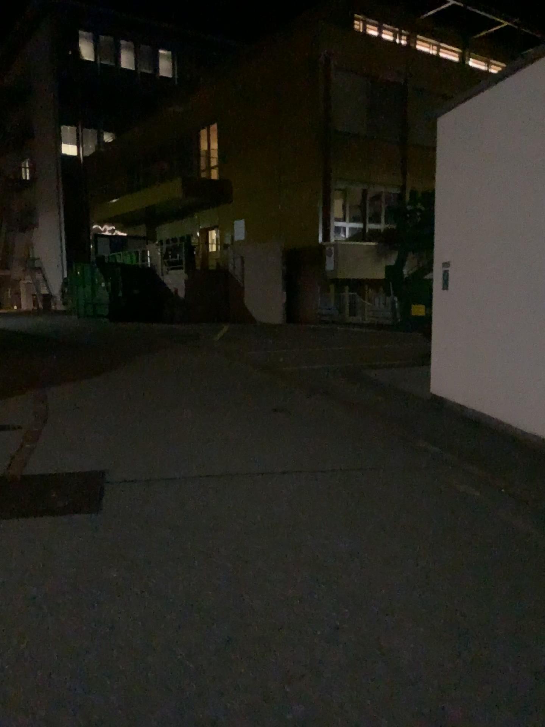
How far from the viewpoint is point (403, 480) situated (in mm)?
4387

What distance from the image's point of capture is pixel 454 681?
223 cm

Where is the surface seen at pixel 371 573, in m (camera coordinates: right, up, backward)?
(0.51, -1.10, -3.02)

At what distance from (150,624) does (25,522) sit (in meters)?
1.39

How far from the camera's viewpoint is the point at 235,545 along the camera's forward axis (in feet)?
10.8

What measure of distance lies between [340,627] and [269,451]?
95.4 inches

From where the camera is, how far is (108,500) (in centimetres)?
388

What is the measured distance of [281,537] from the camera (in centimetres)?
342

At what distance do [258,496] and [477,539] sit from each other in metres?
1.39

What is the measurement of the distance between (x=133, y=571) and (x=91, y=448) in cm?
214

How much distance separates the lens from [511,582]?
9.80 ft

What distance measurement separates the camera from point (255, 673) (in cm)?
224

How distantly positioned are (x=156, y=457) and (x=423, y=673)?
9.50 ft

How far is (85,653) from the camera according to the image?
7.64ft

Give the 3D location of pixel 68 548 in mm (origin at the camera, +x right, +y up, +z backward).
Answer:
(-1088, -1030, -3209)

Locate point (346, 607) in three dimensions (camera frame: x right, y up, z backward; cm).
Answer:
(34, -113, -269)

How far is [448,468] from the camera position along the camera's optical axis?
15.3 ft
